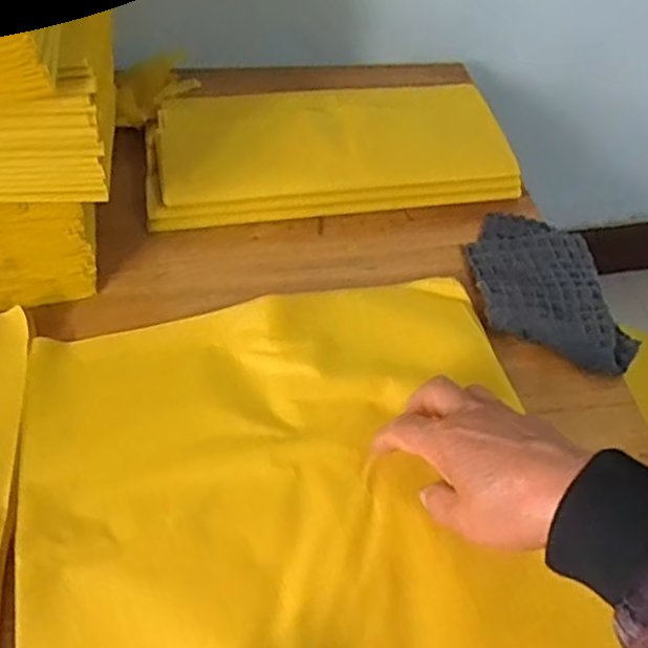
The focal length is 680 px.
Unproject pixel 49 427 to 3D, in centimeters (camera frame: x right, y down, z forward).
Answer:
(-17.2, 6.5, 42.5)

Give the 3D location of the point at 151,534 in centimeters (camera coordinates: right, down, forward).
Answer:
(-10.0, 12.1, 39.1)

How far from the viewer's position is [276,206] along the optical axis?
1.858 ft

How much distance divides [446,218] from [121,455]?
1.081 ft

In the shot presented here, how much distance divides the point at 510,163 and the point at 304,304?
237 millimetres

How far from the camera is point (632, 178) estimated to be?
105.5 centimetres

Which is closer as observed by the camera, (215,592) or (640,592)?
(640,592)

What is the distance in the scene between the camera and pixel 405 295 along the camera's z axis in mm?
505

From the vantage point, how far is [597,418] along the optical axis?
1.515 feet

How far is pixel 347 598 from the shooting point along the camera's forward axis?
37.7 centimetres

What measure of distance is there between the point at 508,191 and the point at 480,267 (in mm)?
96

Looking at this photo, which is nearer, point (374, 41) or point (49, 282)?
point (49, 282)

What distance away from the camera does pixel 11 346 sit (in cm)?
45.9

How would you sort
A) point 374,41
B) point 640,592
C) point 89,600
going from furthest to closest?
point 374,41 → point 89,600 → point 640,592

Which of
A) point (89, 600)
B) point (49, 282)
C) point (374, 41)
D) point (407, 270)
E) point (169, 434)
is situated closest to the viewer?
point (89, 600)

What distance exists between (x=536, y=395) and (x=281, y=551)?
0.207 metres

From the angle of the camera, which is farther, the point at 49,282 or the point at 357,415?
the point at 49,282

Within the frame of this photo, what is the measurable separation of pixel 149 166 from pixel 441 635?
1.353ft

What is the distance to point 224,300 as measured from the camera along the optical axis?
0.511 meters

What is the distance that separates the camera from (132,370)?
1.479 ft

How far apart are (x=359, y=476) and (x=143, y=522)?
0.132 meters

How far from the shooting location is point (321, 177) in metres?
0.572

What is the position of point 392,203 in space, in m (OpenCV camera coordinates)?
(0.059, -0.103, 0.579)
